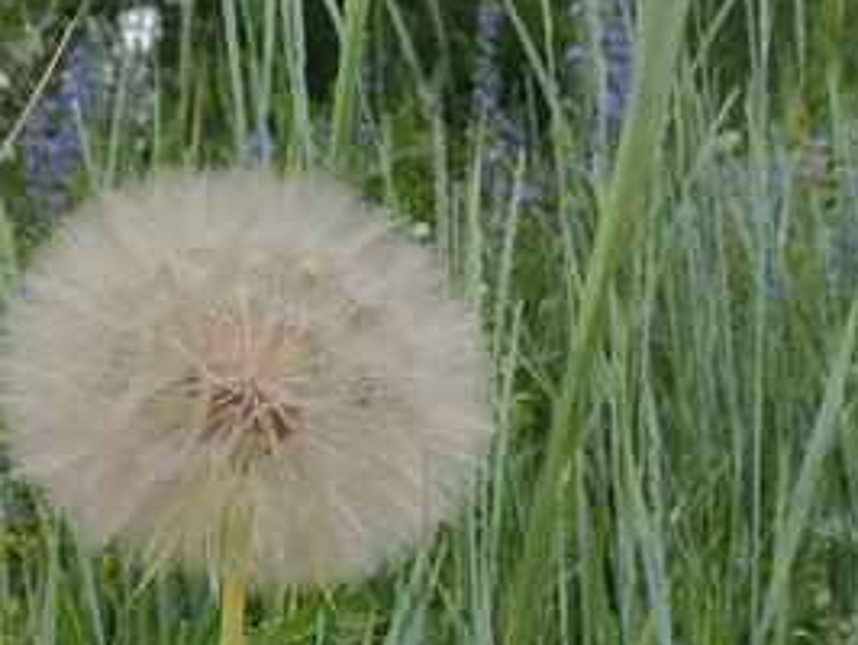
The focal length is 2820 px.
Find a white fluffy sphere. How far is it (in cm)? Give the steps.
Position in the image: (240, 378)
Opposite edges: (1, 327), (485, 424)
Size in pixels = sqrt((485 - 1)^2 + (424 - 327)^2) = 494 px
Actual size: about 9.9 cm
Depth = focal length * actual size / size in pixels = 2820 * 9.9 / 494 = 56.5 cm
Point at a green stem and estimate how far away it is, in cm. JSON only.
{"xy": [537, 543], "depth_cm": 42.8}
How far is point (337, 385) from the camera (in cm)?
56.2
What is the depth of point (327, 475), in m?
0.56
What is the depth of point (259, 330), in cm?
56.2
